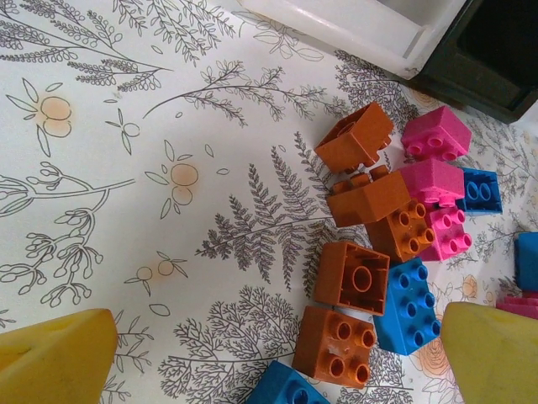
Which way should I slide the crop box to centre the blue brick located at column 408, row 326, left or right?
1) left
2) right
2
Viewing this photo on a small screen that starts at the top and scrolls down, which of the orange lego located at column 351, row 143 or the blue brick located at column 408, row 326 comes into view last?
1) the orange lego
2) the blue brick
2
